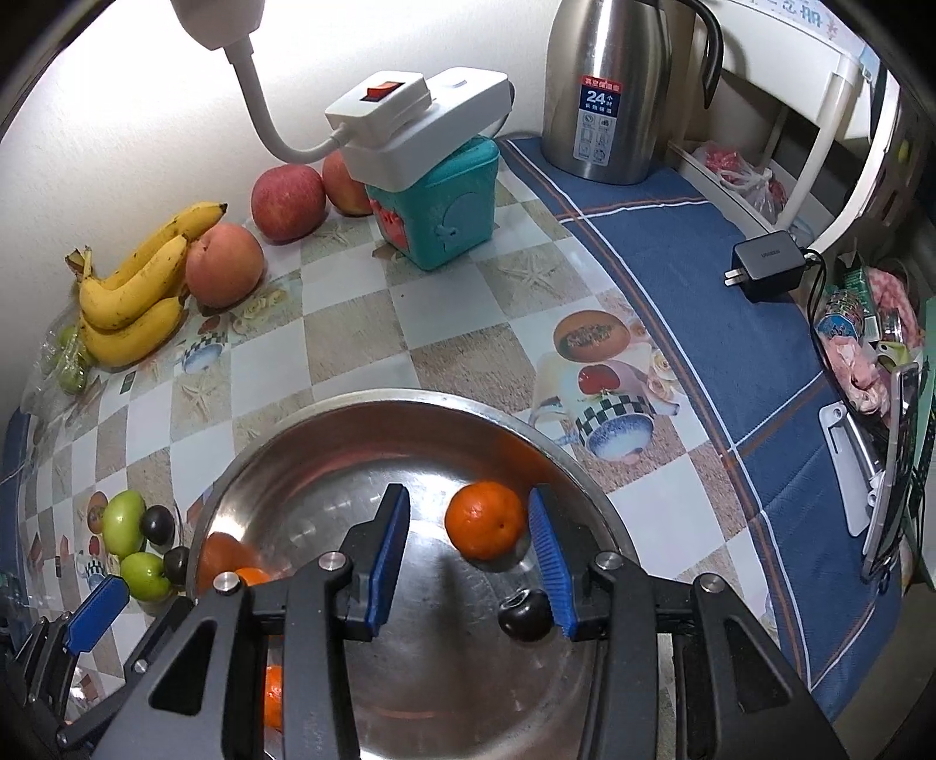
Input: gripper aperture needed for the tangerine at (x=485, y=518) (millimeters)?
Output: Looks like 37 millimeters.
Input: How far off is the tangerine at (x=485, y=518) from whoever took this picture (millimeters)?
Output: Looks like 152 millimeters.
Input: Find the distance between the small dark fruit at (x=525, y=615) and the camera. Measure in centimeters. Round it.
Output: 14 centimeters or so.
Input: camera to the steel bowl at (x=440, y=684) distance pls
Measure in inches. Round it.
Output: Approximately 6 inches.
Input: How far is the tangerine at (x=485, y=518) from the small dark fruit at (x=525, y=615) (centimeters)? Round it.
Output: Approximately 5 centimeters.
